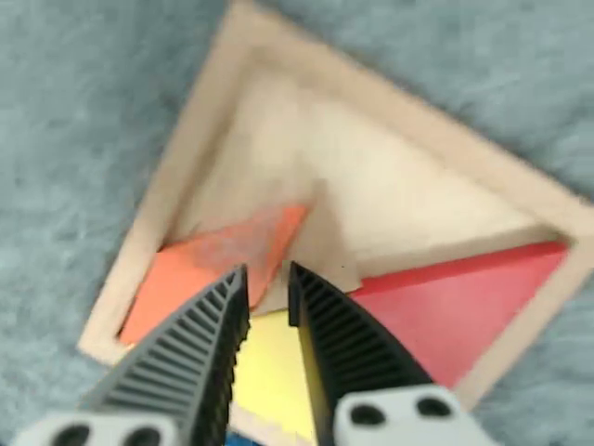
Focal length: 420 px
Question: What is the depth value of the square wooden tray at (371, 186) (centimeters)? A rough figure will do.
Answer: 13

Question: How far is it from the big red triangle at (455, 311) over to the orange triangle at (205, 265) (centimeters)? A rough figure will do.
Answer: 8

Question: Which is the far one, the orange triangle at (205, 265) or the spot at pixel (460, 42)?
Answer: orange triangle at (205, 265)

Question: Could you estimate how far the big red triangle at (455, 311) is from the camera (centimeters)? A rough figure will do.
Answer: 13

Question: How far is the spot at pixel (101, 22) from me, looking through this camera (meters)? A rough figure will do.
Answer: 0.12

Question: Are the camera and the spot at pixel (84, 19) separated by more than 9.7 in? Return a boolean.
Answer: False

